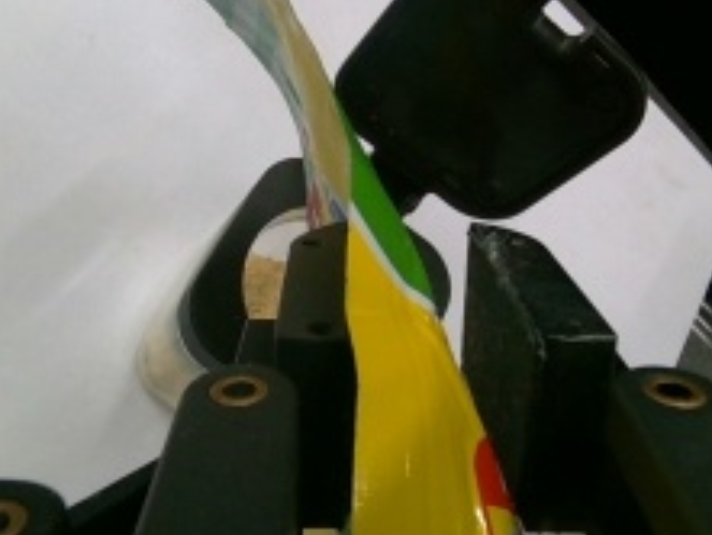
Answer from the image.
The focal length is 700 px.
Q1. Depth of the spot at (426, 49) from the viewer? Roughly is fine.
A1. 20 centimeters

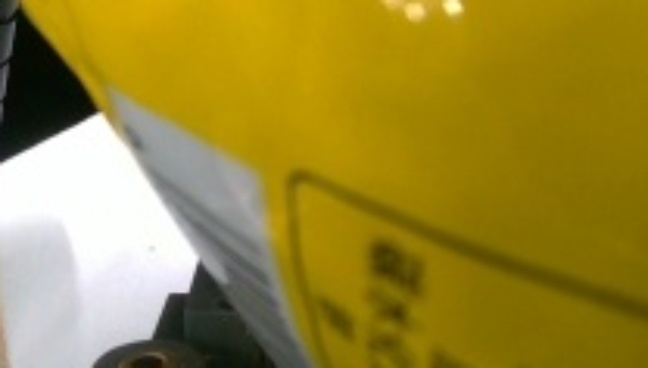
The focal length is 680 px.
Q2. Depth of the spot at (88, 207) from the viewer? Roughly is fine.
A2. 32 centimeters

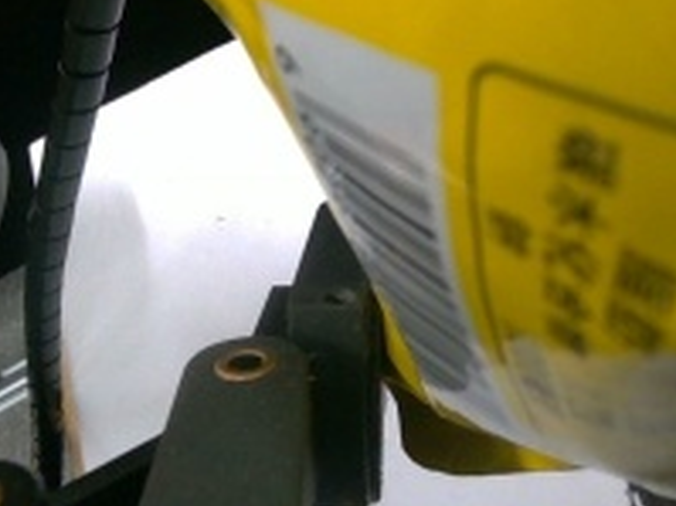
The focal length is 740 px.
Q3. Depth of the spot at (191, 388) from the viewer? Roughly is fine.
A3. 8 centimeters

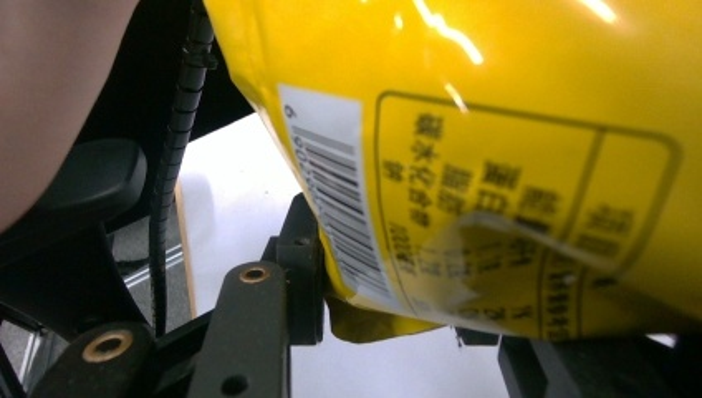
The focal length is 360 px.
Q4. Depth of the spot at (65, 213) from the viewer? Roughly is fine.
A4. 23 centimeters

